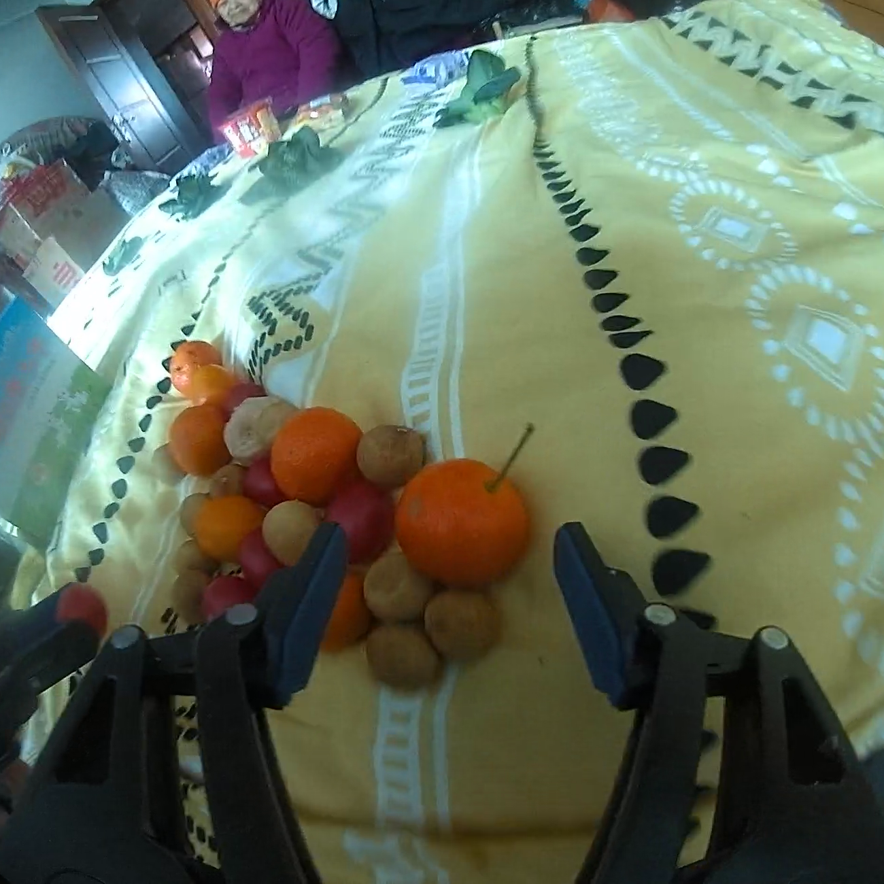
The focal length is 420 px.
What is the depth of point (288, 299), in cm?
24.8
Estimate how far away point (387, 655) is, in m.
0.114
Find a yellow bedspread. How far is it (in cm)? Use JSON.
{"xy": [713, 259], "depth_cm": 16.4}
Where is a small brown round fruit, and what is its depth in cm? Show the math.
Location: (392, 452)
Edges: (357, 456), (424, 456)
Size in the image = 424 - 357 = 67 px
Real size: about 2.5 cm
Depth = focal length * real size / size in the image = 420 * 2.5 / 67 = 15.7 cm
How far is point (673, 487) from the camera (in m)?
0.116
